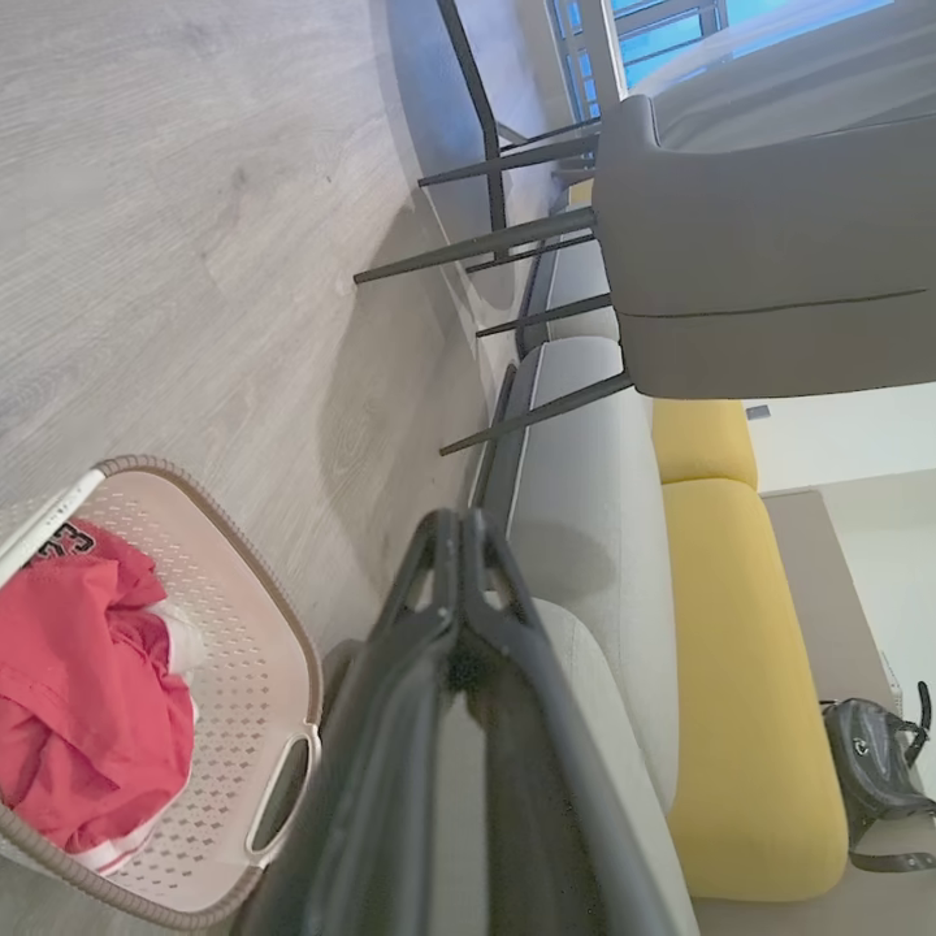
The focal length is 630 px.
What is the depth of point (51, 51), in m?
0.585
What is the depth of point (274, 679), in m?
0.553
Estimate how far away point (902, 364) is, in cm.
91.6
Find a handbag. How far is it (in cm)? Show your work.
Position in the image: (882, 780)
Opposite edges: (880, 704), (913, 871)
Size in pixels = √((913 - 880)² + (871 - 704)²) = 170 px
Actual size ≈ 39.0 cm
Distance from the camera = focal length × actual size / size in pixels = 630 × 39.0 / 170 = 144.5 cm
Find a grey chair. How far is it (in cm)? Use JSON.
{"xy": [805, 247], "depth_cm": 85.8}
